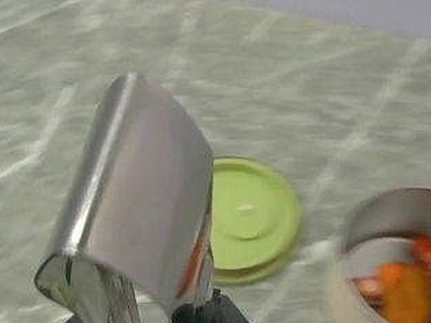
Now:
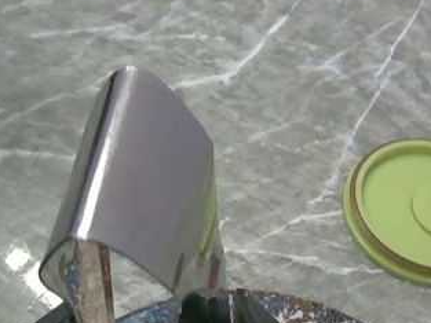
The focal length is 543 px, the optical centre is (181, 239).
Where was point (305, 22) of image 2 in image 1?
[88, 86]
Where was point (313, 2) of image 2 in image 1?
[93, 66]
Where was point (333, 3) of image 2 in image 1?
[110, 61]
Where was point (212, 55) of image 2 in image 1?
[15, 142]
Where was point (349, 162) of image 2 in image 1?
hidden
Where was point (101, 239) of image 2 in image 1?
moved
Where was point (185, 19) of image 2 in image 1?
out of view
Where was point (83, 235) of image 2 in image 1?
moved
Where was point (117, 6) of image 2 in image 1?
out of view
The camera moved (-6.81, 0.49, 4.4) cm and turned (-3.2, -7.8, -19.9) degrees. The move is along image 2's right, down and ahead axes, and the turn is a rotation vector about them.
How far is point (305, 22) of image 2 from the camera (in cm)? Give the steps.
In image 1: (88, 86)
Lens distortion: small
Without the rotation = (88, 86) rotated by (3.2, 7.8, 19.9) degrees = (224, 44)
Shift in x = 224 - 305 = -81 px
Pixels from centre = 224 - 181 = 43 px
Depth = (focal length * move right - pixels from centre * move ahead) / shift = (543 * (-6.81) - 43 * 4.4) / (-81) = (-3697.83 - 189.2) / (-81) = -3887.03 / (-81) = 48.0 cm
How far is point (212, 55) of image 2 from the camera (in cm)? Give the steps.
In image 1: (15, 142)
Lens distortion: small
Without the rotation = (15, 142) rotated by (3.2, 7.8, 19.9) degrees = (137, 76)
Shift in x = 137 - 212 = -75 px
Pixels from centre = 137 - 181 = -44 px
Depth = (focal length * move right - pixels from centre * move ahead) / shift = (543 * (-6.81) - (-44) * 4.4) / (-75) = (-3697.83 - (-193.6)) / (-75) = -3504.23 / (-75) = 46.7 cm
